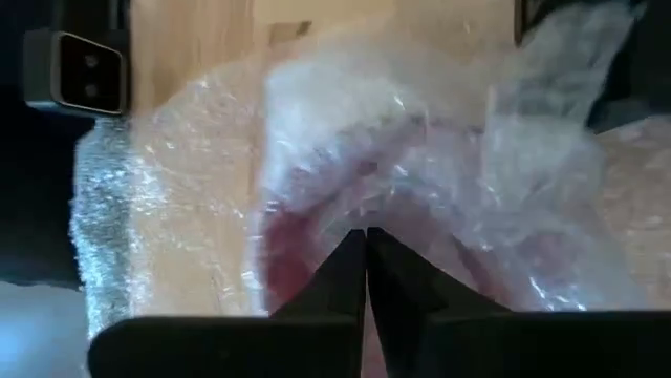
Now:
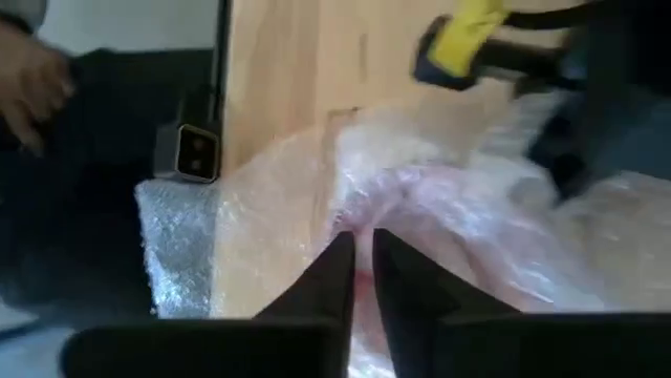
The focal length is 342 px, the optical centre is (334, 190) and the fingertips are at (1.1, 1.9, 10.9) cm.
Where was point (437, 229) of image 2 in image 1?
[425, 221]
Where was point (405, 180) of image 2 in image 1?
[372, 147]
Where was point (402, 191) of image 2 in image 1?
[367, 164]
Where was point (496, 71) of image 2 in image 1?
out of view
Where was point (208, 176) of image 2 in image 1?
[111, 108]
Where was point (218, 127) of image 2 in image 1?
[125, 41]
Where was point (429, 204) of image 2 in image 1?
[411, 185]
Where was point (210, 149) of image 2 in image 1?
[111, 67]
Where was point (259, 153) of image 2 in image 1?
[179, 90]
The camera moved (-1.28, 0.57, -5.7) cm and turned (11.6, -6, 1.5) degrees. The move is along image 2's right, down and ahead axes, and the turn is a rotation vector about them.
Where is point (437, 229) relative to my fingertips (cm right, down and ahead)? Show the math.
In image 1: (425, 221)
Lens distortion: small
Corrected for the turn = (425, 221) rotated by (-11.6, 6, -1.5) degrees = (471, 292)
Disparity in y = 292 - 229 = 63 px
Pixels from centre = 292 - 190 = 102 px
Depth = (focal length * move down - pixels from centre * move ahead) / disparity = (342 * 0.57 - 102 * (-5.7)) / 63 = (194.94 - (-581.4)) / 63 = 776.34 / 63 = 12.3 cm
Right of the camera = (x - centre x) * depth / focal length = (437 - 334) * 12.3 / 342 = 3.7 cm
Down from the camera = (y - centre y) * depth / focal length = (229 - 190) * 12.3 / 342 = 1.4 cm
Offset = (right, down, depth) - fingertips = (3.7, 1.4, 12.3) - (1.1, 1.9, 10.9) = (2.6, -0.5, 1.4) cm
Is that point where the fingertips would close? maybe
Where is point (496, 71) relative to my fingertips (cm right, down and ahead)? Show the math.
In image 1: out of view, so can't triangulate
Depth by eye ≈ 16.4 cm
Right of the camera = (x - centre x) * depth / focal length = (496 - 334) * 16.4 / 342 = 7.8 cm
Down from the camera = (y - centre y) * depth / focal length = (71 - 190) * 16.4 / 342 = -5.7 cm
Offset = (right, down, depth) - fingertips = (7.8, -5.7, 16.4) - (1.1, 1.9, 10.9) = (6.7, -7.6, 5.5) cm
Is that point where the fingertips would close? no
